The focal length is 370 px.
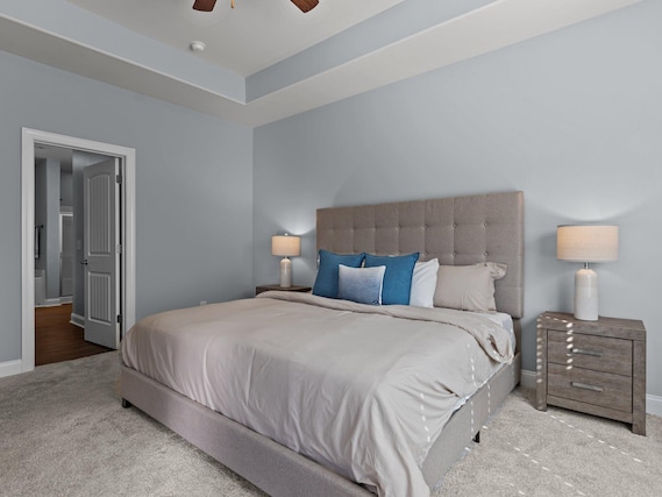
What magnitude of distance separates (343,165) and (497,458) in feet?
10.1

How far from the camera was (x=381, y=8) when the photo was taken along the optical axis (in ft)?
9.98

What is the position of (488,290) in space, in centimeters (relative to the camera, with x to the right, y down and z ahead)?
(120, 32, 287)

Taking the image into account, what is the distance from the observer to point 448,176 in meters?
3.40

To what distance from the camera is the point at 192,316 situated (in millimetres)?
2367

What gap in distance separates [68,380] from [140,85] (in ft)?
9.43

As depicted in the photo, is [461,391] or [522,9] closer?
[461,391]

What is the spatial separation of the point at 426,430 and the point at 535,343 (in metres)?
1.95

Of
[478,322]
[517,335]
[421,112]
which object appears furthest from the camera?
[421,112]

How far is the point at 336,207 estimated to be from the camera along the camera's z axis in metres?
4.16

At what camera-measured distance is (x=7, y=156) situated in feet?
10.2

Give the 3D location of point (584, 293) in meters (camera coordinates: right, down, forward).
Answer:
(1.66, 0.30, 2.48)

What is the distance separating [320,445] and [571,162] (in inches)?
106

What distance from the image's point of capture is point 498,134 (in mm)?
3125

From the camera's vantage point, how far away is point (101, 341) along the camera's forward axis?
165 inches

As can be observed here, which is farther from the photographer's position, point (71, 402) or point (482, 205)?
point (482, 205)

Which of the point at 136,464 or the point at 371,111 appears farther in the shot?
the point at 371,111

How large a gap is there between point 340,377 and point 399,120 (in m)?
2.95

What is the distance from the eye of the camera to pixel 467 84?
3.27 m

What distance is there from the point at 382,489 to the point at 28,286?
3531 mm

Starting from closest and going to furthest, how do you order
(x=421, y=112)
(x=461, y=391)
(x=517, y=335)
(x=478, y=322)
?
(x=461, y=391)
(x=478, y=322)
(x=517, y=335)
(x=421, y=112)

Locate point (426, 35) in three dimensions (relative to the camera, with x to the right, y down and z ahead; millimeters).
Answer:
(730, -1637, 2864)

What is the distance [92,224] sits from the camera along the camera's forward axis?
4330mm
